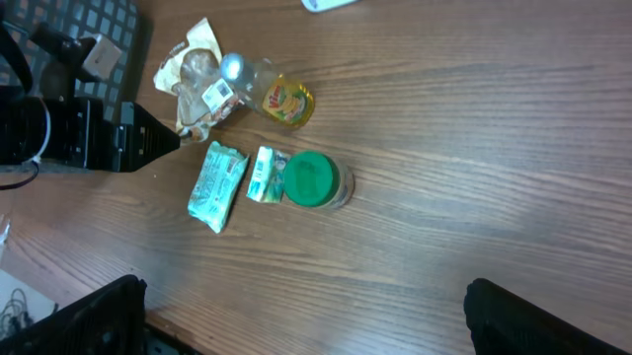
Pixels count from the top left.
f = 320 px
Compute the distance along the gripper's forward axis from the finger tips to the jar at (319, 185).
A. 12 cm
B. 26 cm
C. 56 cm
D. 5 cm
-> B
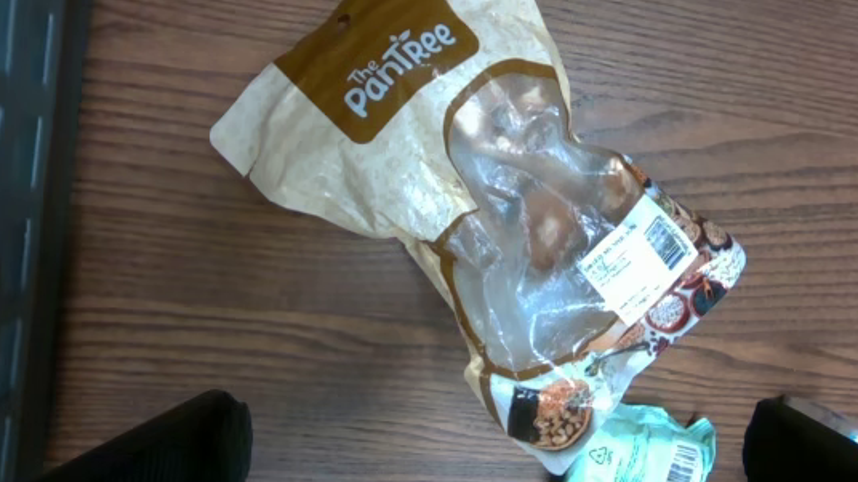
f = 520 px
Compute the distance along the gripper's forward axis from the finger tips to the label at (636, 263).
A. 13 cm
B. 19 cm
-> A
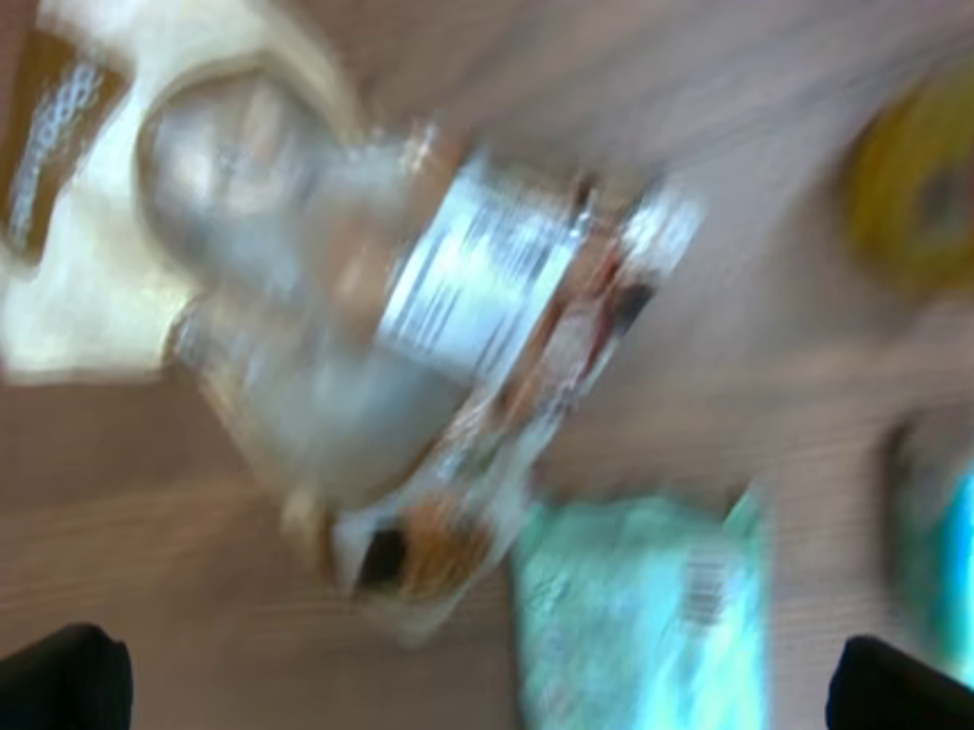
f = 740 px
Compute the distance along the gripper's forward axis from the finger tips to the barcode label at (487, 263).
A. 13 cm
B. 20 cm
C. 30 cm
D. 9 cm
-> A
